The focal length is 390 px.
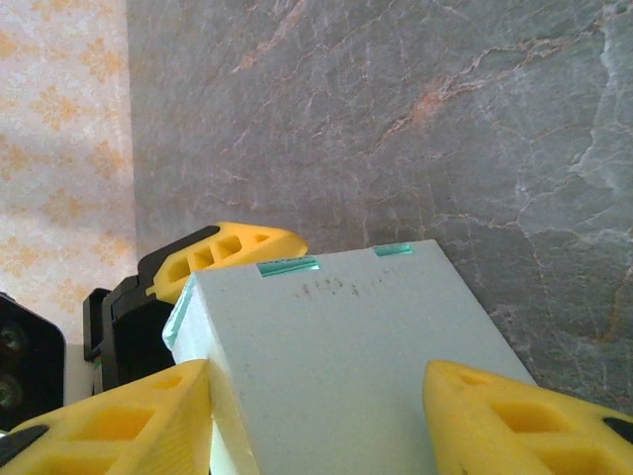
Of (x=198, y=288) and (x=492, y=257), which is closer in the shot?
(x=198, y=288)

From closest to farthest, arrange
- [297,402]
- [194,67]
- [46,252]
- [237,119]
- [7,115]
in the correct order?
[297,402] → [237,119] → [194,67] → [7,115] → [46,252]

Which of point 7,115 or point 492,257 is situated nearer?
point 492,257

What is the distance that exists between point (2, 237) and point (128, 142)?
0.717ft

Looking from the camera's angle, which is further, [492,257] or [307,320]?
[492,257]

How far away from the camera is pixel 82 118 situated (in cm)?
56.3

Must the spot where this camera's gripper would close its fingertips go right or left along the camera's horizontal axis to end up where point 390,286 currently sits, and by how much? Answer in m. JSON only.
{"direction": "right", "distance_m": 0.022}

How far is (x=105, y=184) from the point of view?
602 millimetres

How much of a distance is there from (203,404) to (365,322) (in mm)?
50

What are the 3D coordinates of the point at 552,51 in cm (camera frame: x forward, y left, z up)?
(11.7, -7.1, 5.6)

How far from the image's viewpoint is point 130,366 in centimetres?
15.1

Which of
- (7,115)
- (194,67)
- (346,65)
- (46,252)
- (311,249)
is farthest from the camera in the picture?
(46,252)

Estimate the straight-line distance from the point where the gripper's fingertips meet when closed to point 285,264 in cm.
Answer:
3.4

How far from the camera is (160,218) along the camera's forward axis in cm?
48.9

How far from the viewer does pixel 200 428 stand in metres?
0.079

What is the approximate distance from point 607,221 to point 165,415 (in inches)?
4.83

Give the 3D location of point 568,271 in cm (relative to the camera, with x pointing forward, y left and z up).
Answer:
(11.9, -7.7, -1.2)

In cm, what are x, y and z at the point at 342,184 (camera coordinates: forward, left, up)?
(20.1, -1.2, 2.6)

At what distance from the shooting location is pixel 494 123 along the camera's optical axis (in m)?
0.134

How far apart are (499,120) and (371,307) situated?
0.078 meters

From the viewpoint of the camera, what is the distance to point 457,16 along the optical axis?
14.1 centimetres

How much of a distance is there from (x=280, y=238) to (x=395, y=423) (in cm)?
8.3

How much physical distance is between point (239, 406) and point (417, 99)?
13.3 centimetres

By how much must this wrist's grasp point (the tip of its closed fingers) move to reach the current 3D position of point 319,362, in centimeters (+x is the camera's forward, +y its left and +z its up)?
(0.4, 0.1, 0.3)

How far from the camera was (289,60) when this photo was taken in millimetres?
230

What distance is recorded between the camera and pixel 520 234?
130mm

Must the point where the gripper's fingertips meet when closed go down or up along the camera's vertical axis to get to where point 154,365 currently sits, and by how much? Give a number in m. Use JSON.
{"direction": "down", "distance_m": 0.020}
